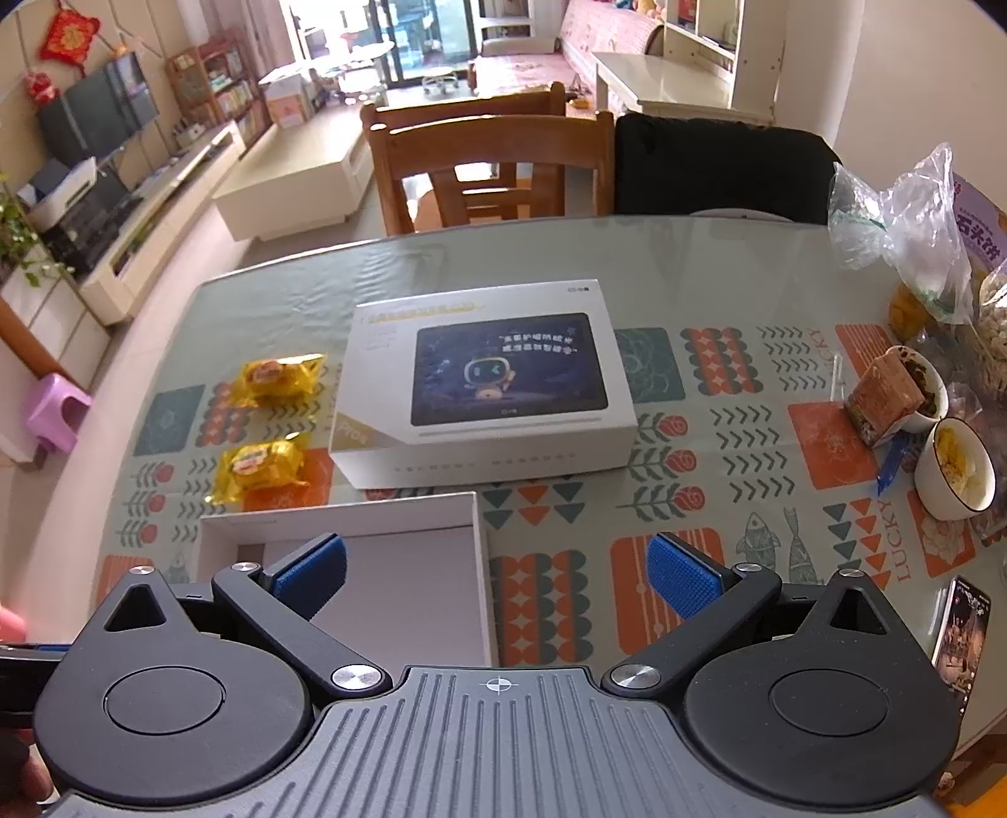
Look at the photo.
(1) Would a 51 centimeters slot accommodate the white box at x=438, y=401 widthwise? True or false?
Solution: true
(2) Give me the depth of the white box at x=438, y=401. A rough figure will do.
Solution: Roughly 38 centimeters from the viewpoint.
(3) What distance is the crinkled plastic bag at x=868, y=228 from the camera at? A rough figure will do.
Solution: I'd estimate 44 centimeters.
